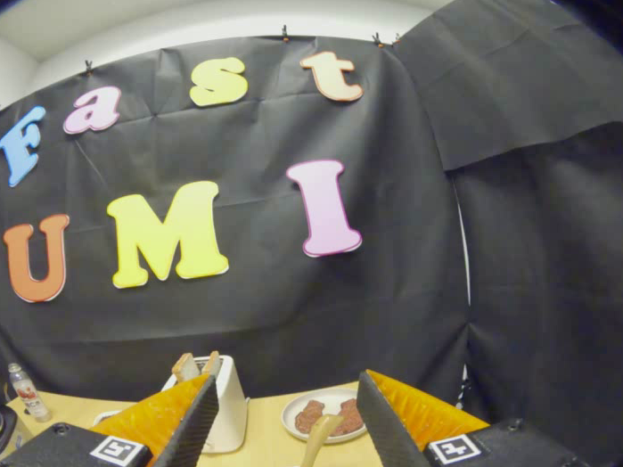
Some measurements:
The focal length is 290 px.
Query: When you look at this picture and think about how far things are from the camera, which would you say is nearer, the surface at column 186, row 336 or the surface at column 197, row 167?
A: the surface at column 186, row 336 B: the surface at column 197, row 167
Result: A
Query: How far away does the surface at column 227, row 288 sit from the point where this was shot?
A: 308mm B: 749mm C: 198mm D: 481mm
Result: B
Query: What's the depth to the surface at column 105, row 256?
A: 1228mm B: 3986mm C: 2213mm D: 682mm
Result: D
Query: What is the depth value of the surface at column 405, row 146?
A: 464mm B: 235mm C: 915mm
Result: C
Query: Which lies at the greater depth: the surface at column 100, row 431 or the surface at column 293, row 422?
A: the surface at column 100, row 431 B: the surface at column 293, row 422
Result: B
